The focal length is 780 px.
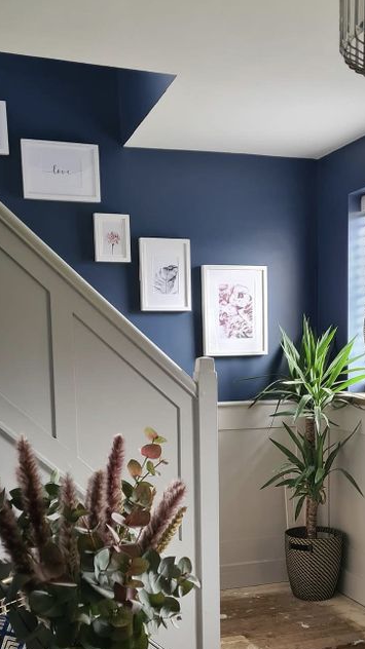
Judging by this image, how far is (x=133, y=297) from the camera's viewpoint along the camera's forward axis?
159 inches

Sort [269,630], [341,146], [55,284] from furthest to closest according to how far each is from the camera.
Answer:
[341,146] > [269,630] > [55,284]

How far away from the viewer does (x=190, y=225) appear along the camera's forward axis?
13.6 ft

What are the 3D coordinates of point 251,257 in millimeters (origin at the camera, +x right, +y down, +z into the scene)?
(369, -349, 4247)

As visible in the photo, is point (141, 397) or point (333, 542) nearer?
point (141, 397)

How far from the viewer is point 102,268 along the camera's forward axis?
3.99 meters

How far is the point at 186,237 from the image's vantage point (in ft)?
13.6

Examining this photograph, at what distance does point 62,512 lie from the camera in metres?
0.89

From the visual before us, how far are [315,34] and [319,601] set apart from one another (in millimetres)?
2599

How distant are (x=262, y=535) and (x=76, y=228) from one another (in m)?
1.88

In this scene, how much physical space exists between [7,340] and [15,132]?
1.50 m

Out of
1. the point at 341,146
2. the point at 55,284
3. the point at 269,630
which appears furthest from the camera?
the point at 341,146

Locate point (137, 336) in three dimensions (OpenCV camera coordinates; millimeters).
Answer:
(-163, 47, 2868)

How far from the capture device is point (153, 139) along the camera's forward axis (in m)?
3.95

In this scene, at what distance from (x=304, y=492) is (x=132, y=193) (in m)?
1.72

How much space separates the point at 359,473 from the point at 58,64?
244 cm

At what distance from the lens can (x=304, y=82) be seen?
3.13 meters

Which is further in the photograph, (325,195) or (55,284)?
(325,195)

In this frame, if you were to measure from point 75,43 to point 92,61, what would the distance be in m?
0.18

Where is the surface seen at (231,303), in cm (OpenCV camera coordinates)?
(26, -10, 416)

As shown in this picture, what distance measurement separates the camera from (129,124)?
12.8 feet

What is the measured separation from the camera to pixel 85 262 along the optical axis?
156 inches

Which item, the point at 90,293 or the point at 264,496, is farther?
the point at 264,496
